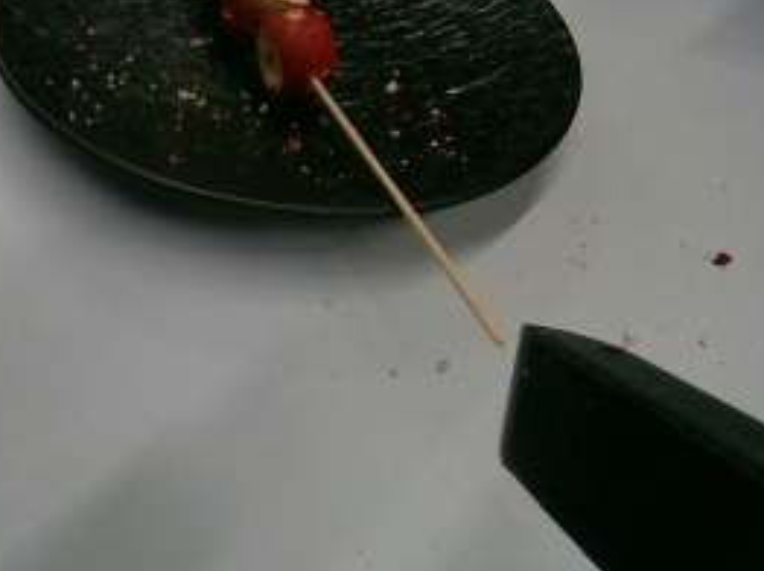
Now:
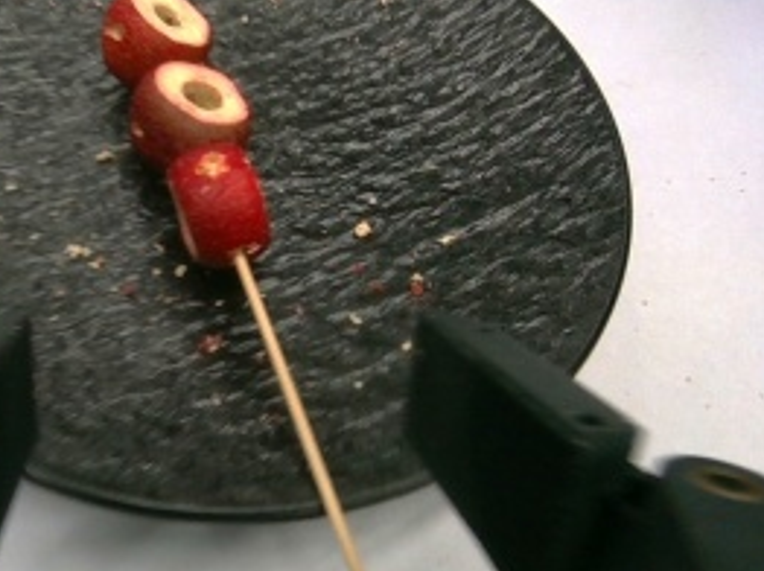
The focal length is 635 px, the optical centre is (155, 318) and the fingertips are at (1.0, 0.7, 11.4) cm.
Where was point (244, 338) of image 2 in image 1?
[317, 142]
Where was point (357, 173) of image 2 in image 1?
[382, 59]
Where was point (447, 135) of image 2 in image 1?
[445, 36]
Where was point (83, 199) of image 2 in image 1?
[184, 68]
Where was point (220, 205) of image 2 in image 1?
[303, 37]
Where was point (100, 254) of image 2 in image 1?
[203, 98]
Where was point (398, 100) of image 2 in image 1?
[406, 18]
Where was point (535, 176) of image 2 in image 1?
[511, 53]
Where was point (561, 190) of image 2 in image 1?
[530, 59]
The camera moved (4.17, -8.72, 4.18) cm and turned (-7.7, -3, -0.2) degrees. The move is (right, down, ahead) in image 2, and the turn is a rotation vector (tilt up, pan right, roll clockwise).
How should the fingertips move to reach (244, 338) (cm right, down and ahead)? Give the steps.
Match in image 1: (317, 142)
Lens distortion: small
With the camera's turn undone = (317, 142) rotated by (7.7, 3, 0.2) degrees = (363, 43)
Parallax in y = 43 - 338 = -295 px
Pixels from centre = 43 - 318 = -275 px
Depth = (focal length * move down - pixels from centre * move ahead) / parallax = (635 * (-8.72) - (-275) * 4.18) / (-295) = (-5537.2 - (-1149.5)) / (-295) = -4387.7 / (-295) = 14.9 cm
Right of the camera = (x - centre x) * depth / focal length = (244 - 155) * 14.9 / 635 = 2.1 cm
Down from the camera = (y - centre y) * depth / focal length = (338 - 318) * 14.9 / 635 = 0.5 cm
From the fingertips = (right, down, depth) - fingertips = (2.1, 0.5, 14.9) - (1.0, 0.7, 11.4) = (1.1, -0.2, 3.5) cm
Is that point where the fingertips would close? no
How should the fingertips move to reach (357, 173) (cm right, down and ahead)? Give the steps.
Match in image 1: (382, 59)
Lens distortion: small
With the camera's turn undone = (382, 59) rotated by (7.7, 3, 0.2) degrees = (439, -53)
Parallax in y = -53 - 173 = -226 px
Pixels from centre = -53 - 318 = -371 px
Depth = (focal length * move down - pixels from centre * move ahead) / parallax = (635 * (-8.72) - (-371) * 4.18) / (-226) = (-5537.2 - (-1550.78)) / (-226) = -3986.42 / (-226) = 17.6 cm
Right of the camera = (x - centre x) * depth / focal length = (357 - 155) * 17.6 / 635 = 5.6 cm
Down from the camera = (y - centre y) * depth / focal length = (173 - 318) * 17.6 / 635 = -4.0 cm
From the fingertips = (right, down, depth) - fingertips = (5.6, -4.0, 17.6) - (1.0, 0.7, 11.4) = (4.6, -4.7, 6.2) cm
Is that point where the fingertips would close? no
